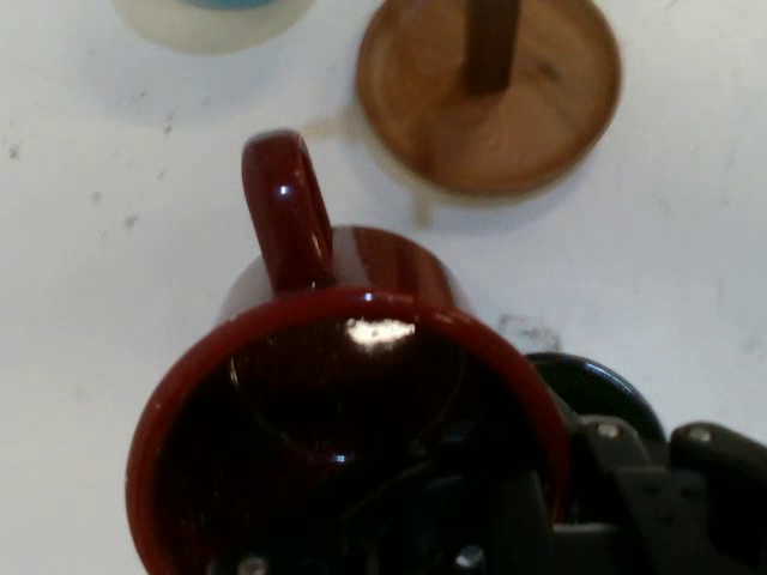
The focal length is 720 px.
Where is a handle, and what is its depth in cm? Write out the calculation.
Pixel: (488, 48)
Opposite edges: (468, 46), (514, 47)
Apparent span = sqrt((514 - 468)^2 + (47 - 46)^2) = 46 px
Real span: about 2.4 cm
Distance from the camera = focal length * real span / apparent span = 720 * 2.4 / 46 = 37.6 cm
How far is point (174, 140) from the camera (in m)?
0.43
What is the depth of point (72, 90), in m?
0.45
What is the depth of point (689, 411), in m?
0.36
